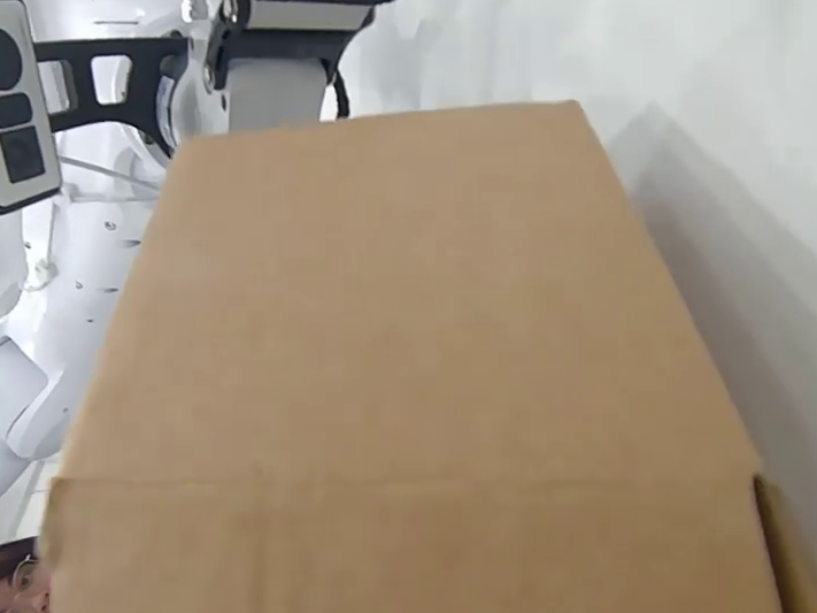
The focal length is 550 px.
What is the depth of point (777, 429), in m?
0.080
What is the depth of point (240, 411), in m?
0.062
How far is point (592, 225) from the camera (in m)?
0.075
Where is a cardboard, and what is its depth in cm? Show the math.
Pixel: (415, 594)
Edges: (42, 535), (755, 507)
Size in pixels = √((755 − 42)² + (535 − 507)²) = 714 px
Actual size ≈ 7.1 cm
Distance = focal length × actual size / size in pixels = 550 × 7.1 / 714 = 5.5 cm
